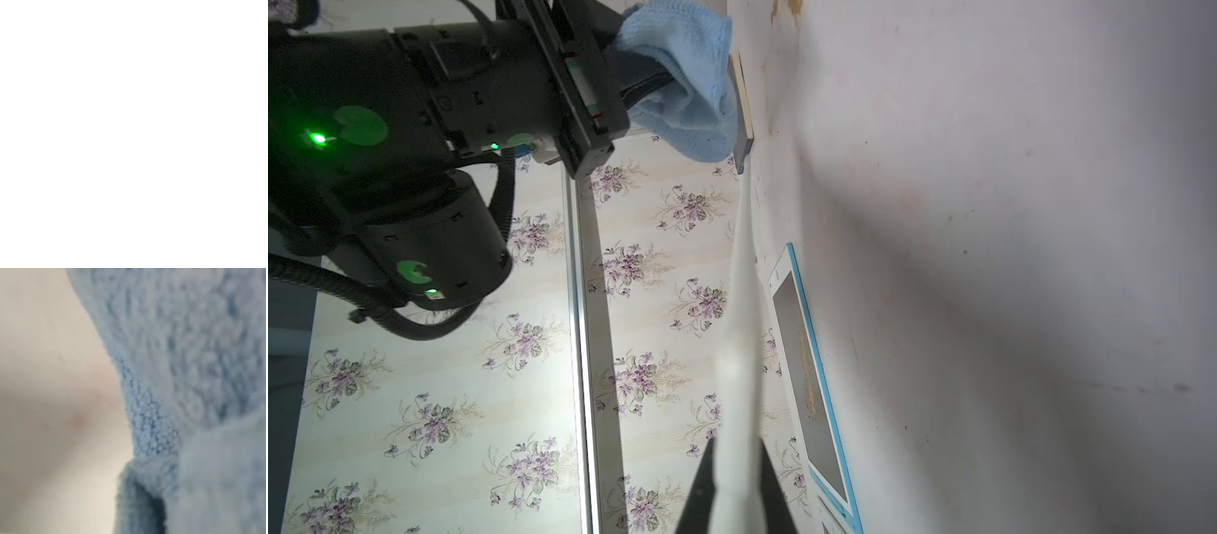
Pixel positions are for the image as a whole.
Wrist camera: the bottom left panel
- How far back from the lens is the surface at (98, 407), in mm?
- 197 mm
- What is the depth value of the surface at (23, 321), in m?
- 0.203 m
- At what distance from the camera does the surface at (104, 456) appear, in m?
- 0.196 m
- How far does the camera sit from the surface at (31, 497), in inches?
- 7.9 in
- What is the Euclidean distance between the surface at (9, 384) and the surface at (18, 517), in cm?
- 5.9 cm
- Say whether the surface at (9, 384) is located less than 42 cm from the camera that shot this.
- Yes
